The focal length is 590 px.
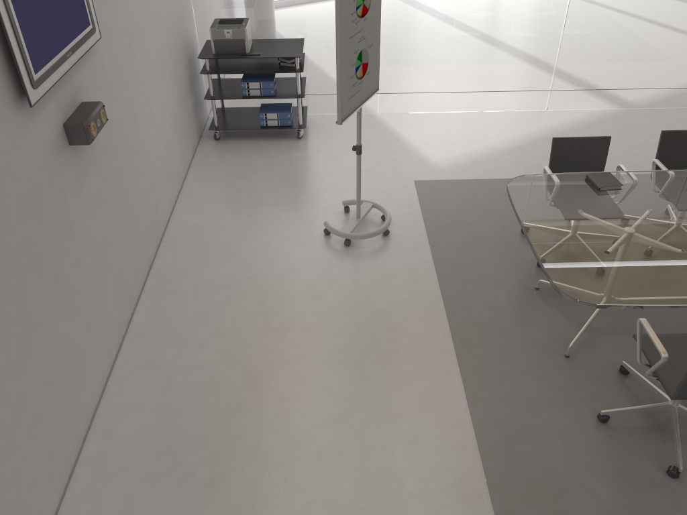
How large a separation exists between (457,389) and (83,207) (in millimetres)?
2336

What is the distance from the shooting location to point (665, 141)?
4.37 metres

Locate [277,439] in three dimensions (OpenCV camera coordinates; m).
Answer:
(-0.35, 0.97, 3.18)

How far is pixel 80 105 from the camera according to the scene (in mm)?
3217

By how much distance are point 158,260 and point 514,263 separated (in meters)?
2.66

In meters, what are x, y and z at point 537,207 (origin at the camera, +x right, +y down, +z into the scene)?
(1.19, -0.31, 3.66)

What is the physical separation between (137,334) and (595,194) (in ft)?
10.1

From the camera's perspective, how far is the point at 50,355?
2.84 m

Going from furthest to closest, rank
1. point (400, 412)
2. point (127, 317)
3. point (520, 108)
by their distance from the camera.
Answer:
1. point (520, 108)
2. point (127, 317)
3. point (400, 412)

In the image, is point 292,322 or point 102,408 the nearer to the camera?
point 102,408

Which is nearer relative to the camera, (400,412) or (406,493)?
(406,493)

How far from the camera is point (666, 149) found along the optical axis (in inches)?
173

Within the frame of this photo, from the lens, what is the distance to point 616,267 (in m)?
3.18

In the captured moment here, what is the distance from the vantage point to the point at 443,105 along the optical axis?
6566 millimetres

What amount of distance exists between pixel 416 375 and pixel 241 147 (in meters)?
3.35

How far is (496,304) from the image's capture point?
4028 mm

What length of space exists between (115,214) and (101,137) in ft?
1.58

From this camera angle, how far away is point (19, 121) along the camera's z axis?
2.61 m

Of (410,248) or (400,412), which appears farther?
(410,248)

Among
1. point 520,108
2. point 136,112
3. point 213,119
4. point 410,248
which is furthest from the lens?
point 520,108

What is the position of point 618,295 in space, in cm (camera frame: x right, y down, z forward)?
(138, 19, 299)

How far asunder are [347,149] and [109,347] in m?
3.18

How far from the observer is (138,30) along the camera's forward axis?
13.9 feet
